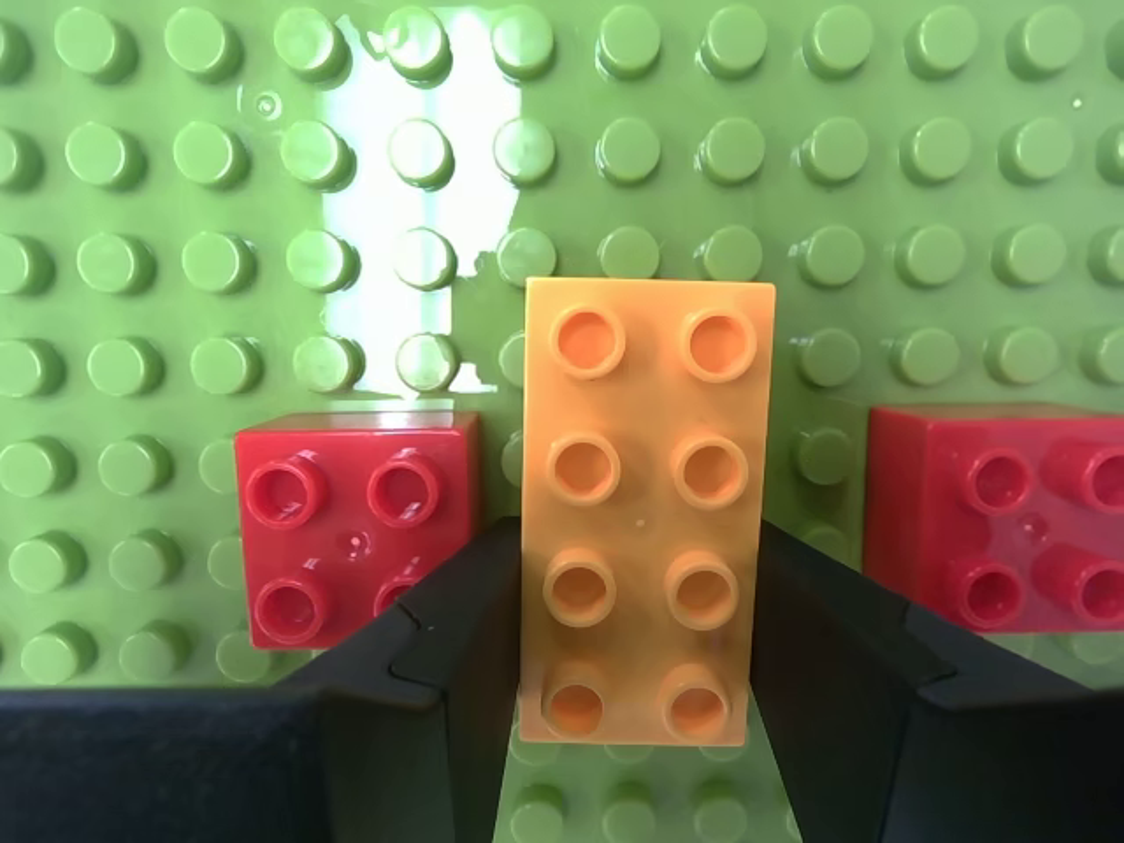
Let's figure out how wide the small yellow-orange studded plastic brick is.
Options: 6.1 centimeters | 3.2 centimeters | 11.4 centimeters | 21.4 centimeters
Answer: 3.2 centimeters
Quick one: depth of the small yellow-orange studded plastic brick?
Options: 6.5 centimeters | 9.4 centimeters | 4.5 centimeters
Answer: 9.4 centimeters
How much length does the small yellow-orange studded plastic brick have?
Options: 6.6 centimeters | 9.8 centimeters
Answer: 6.6 centimeters
